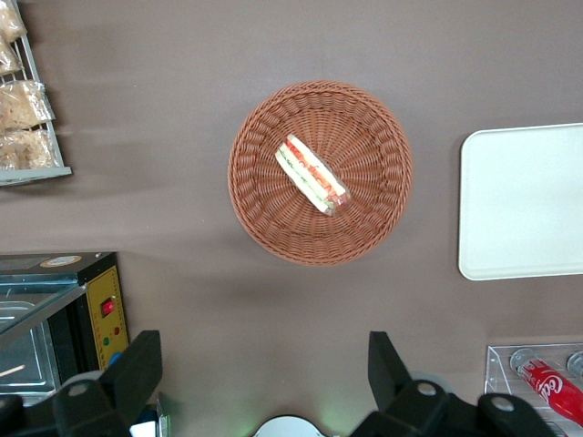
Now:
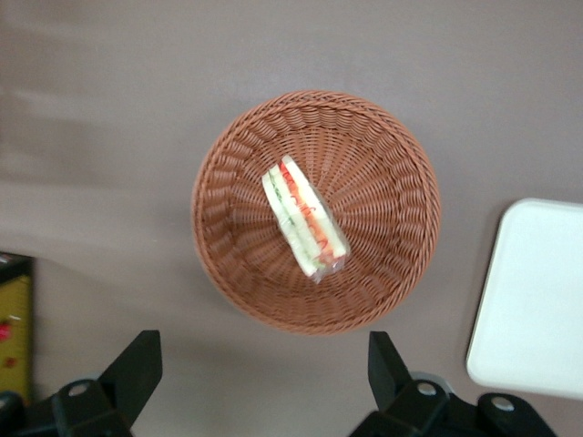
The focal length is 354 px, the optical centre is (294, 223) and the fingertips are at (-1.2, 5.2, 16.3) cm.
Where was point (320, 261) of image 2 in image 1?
[329, 200]
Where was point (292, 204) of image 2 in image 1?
[301, 167]
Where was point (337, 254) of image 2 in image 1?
[340, 193]
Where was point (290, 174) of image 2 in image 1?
[295, 147]
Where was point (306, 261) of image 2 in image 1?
[319, 203]
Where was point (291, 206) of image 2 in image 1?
[300, 169]
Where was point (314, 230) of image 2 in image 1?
[320, 181]
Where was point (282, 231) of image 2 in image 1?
[298, 187]
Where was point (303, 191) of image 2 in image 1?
[307, 156]
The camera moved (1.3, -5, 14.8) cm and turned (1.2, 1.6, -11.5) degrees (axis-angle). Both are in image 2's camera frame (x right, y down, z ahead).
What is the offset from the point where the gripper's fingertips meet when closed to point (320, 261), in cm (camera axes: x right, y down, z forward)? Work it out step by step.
In image 1: (329, 200)
Lens distortion: small
Without the rotation = (329, 200) rotated by (-1.2, -1.6, 11.5) degrees = (322, 214)
Disparity in y = 214 − 261 = -47 px
Pixels from centre = 214 − 223 = -9 px
Depth = (focal length × move down − pixels from centre × move ahead) ÷ disparity = (354 × (-5) − (-9) × 14.8) ÷ (-47) = (-1770 − (-133.2)) ÷ (-47) = -1636.8 ÷ (-47) = 34.8 cm
Right of the camera = (x − centre x) × depth ÷ focal length = (320 − 294) × 34.8 ÷ 354 = 2.6 cm
Down from the camera = (y − centre y) × depth ÷ focal length = (261 − 223) × 34.8 ÷ 354 = 3.7 cm
From the fingertips = (right, down, depth) − fingertips = (2.6, 3.7, 34.8) − (-1.2, 5.2, 16.3) = (3.8, -1.5, 18.5) cm
If I closed now, would that point be between the fingertips? no
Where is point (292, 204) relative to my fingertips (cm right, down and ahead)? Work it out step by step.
In image 1: (301, 167)
Lens distortion: small
Without the rotation = (301, 167) rotated by (-1.2, -1.6, 11.5) degrees = (301, 176)
Disparity in y = 176 − 204 = -28 px
Pixels from centre = 176 − 223 = -47 px
Depth = (focal length × move down − pixels from centre × move ahead) ÷ disparity = (354 × (-5) − (-47) × 14.8) ÷ (-28) = (-1770 − (-695.6)) ÷ (-28) = -1074.4 ÷ (-28) = 38.4 cm
Right of the camera = (x − centre x) × depth ÷ focal length = (292 − 294) × 38.4 ÷ 354 = -0.2 cm
Down from the camera = (y − centre y) × depth ÷ focal length = (204 − 223) × 38.4 ÷ 354 = -2.1 cm
From the fingertips = (right, down, depth) − fingertips = (-0.2, -2.1, 38.4) − (-1.2, 5.2, 16.3) = (1.0, -7.3, 22.1) cm
If I closed now, would that point be between the fingertips? no
